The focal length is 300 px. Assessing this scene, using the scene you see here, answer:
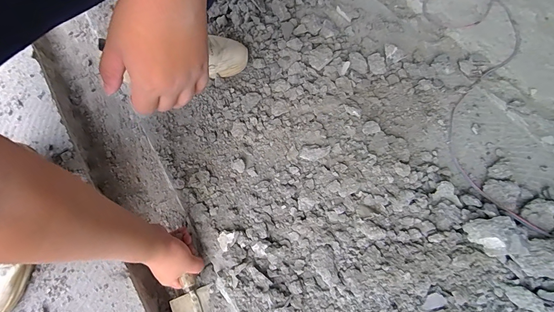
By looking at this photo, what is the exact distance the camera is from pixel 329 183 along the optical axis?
0.535m

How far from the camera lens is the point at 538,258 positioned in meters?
0.462

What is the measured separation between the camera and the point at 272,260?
0.493 meters

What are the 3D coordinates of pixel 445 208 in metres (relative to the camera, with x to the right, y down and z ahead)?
(0.291, 0.090, 0.512)

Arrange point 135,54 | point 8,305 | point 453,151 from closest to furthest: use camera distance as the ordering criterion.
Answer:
point 135,54, point 8,305, point 453,151

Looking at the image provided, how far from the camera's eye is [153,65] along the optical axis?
26.3cm

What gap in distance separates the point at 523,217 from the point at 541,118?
9.96 inches

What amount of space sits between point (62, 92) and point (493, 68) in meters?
1.007

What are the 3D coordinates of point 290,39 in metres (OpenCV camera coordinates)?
(0.031, -0.270, 0.687)

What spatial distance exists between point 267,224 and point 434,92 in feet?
1.523

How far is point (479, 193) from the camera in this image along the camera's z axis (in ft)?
1.777

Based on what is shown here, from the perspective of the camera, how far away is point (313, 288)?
48.0 centimetres

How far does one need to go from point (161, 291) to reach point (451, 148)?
0.615m

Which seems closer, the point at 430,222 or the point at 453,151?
the point at 430,222

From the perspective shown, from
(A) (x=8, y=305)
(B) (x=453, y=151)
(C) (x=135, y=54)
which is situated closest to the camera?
(C) (x=135, y=54)

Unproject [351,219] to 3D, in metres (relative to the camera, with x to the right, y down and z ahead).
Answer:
(0.129, 0.109, 0.513)

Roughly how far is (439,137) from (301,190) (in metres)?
0.308

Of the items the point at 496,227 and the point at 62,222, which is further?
the point at 496,227

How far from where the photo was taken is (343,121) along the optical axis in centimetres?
59.3

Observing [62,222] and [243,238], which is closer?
[62,222]

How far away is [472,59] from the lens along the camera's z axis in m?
0.710

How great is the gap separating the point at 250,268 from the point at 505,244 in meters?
0.407

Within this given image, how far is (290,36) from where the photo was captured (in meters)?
0.695
